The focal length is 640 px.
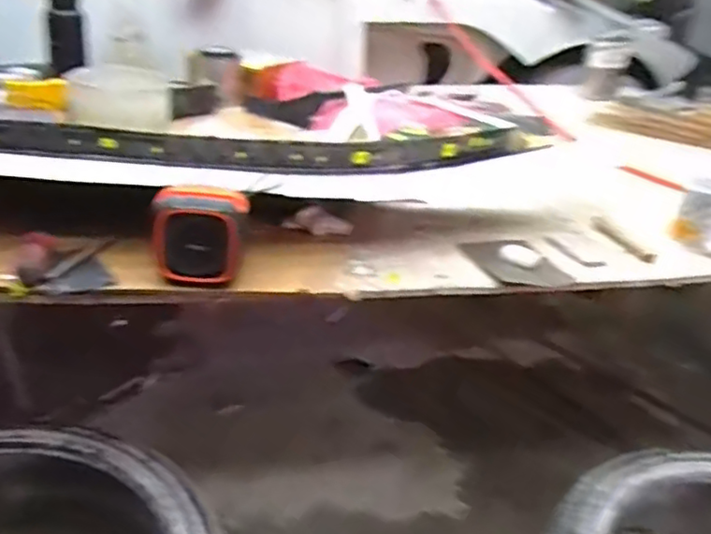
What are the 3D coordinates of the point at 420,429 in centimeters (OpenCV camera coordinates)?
(13.8, 34.9, 139.3)

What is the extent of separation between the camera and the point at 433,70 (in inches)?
83.61

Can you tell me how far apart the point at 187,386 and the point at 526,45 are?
1.450 m

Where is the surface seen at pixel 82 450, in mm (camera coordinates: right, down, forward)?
(-392, 263, 901)

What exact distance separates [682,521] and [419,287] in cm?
67.7

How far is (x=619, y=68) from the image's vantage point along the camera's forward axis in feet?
6.015

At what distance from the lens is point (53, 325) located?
1416 millimetres

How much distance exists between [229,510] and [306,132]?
73.3 cm

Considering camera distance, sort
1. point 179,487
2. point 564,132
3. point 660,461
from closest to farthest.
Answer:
point 179,487 < point 660,461 < point 564,132

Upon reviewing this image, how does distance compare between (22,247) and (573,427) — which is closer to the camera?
(22,247)

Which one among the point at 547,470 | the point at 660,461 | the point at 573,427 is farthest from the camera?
the point at 573,427

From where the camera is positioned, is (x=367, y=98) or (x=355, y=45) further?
(x=355, y=45)

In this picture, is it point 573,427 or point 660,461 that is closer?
point 660,461

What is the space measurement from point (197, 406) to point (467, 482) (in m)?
0.647

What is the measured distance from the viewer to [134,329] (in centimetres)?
151.1

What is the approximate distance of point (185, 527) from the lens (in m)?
0.794

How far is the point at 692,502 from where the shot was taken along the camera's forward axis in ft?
3.659

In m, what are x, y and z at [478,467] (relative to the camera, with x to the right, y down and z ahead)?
(0.245, 0.400, 1.303)

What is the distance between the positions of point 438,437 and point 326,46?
3.250ft

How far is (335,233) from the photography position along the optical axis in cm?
91.1

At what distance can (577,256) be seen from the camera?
0.934 meters

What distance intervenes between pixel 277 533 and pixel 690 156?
3.468 ft

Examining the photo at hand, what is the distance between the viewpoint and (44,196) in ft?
3.003
